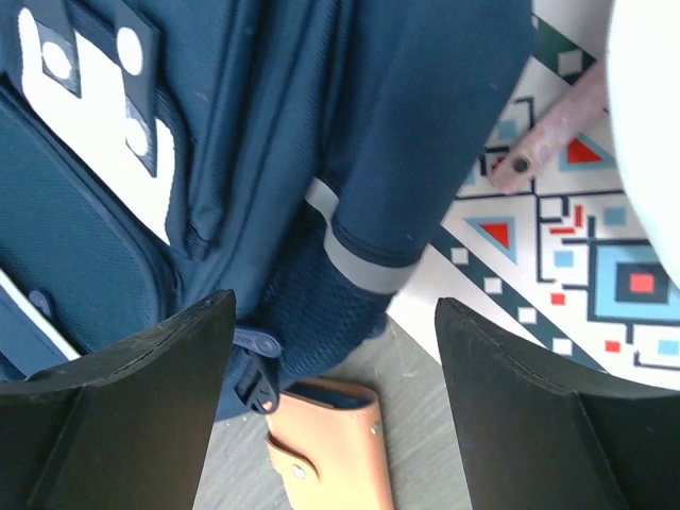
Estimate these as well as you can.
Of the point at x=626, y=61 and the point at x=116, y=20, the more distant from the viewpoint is the point at x=116, y=20.
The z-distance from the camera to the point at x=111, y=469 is 7.2 cm.
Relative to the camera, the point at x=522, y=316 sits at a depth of 17.3 cm.
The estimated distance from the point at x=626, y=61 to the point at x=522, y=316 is 10.3 cm.
